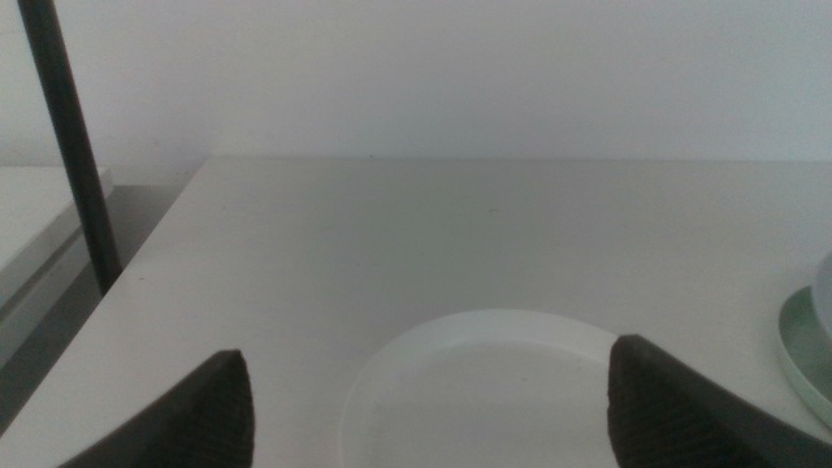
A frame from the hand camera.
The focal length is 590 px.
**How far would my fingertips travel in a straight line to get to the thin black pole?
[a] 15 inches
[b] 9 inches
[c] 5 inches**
a

